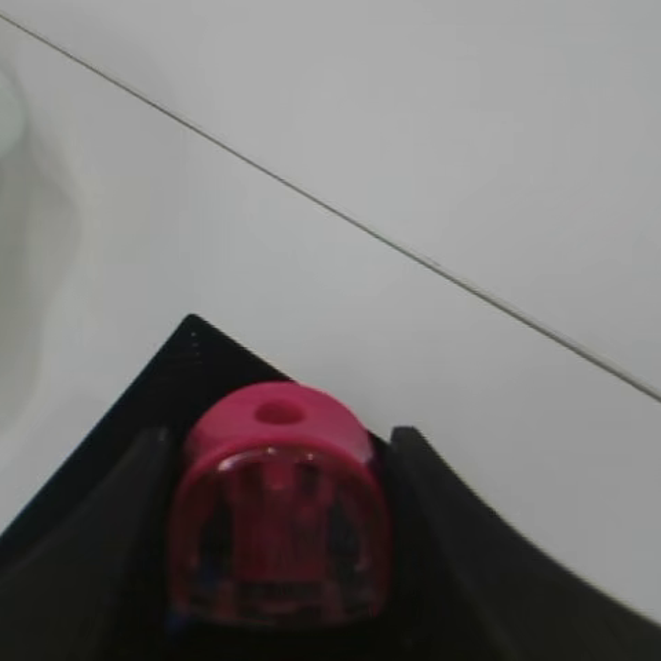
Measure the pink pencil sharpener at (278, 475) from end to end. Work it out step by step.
Physical span ≈ 3.7 cm
Edges: (278, 382), (278, 628)
Apparent span = 628 − 382 = 246 px
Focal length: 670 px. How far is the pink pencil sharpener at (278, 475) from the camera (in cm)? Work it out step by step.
Depth = focal length × physical span ÷ apparent span = 670 × 3.7 ÷ 246 = 10.1 cm
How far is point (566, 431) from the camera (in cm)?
24.4
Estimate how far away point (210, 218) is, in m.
0.28
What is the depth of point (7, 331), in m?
0.25
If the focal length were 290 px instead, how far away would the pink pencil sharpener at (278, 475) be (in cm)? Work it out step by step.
Depth = focal length × physical span ÷ apparent span = 290 × 3.7 ÷ 246 = 4.4 cm
